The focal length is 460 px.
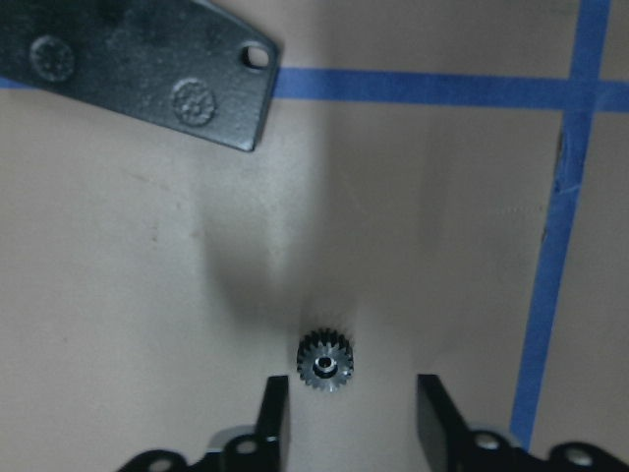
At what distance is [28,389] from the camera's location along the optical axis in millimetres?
187

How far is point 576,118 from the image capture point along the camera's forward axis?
157 millimetres

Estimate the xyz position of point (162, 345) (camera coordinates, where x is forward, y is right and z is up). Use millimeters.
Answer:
(182, -61, -43)

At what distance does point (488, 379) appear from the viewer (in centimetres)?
18.5

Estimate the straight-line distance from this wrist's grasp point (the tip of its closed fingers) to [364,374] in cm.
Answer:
2.6

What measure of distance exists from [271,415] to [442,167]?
0.329ft

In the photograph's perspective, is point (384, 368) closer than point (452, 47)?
No

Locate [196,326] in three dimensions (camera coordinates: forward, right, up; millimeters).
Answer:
(179, -48, -35)

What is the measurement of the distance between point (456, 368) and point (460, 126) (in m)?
0.095

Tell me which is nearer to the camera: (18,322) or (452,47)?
(452,47)

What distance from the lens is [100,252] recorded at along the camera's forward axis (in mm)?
171

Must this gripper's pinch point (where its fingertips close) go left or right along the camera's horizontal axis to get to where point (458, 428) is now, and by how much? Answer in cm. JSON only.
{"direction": "right", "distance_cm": 2.5}

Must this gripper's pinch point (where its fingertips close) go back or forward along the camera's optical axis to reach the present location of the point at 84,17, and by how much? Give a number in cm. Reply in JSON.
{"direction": "back", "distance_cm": 2.0}

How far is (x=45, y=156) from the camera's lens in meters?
0.161

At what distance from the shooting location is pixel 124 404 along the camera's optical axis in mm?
189

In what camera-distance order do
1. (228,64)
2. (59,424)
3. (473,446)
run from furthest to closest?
(59,424), (228,64), (473,446)

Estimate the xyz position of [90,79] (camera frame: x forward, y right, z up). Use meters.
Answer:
(0.145, -0.072, 0.050)

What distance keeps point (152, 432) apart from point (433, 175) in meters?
0.155

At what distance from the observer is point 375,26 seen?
0.490 feet

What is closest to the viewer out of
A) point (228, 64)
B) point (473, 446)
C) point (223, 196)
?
point (473, 446)

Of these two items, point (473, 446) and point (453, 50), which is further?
point (453, 50)

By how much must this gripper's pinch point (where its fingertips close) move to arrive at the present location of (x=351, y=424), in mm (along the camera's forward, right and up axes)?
(31, 2, -21)

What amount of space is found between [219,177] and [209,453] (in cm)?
9.0

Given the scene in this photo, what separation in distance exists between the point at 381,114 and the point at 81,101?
0.099 m

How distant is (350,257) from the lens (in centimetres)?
17.1

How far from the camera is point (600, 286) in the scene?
0.572ft

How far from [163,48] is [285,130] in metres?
0.046
